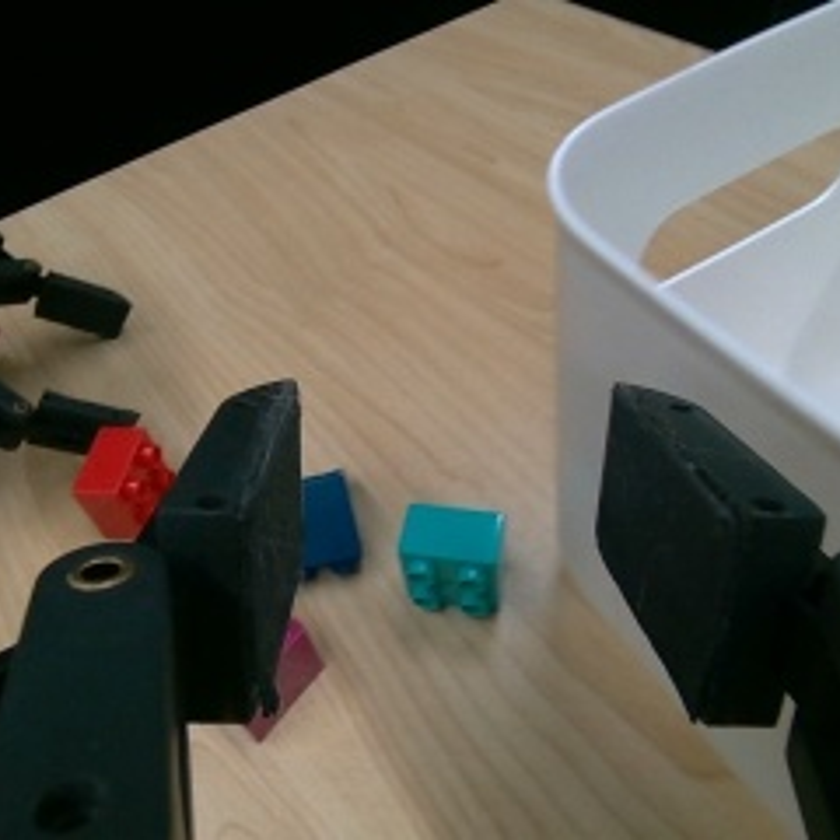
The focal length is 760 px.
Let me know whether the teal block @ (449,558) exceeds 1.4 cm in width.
yes
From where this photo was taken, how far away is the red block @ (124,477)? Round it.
around 28 cm
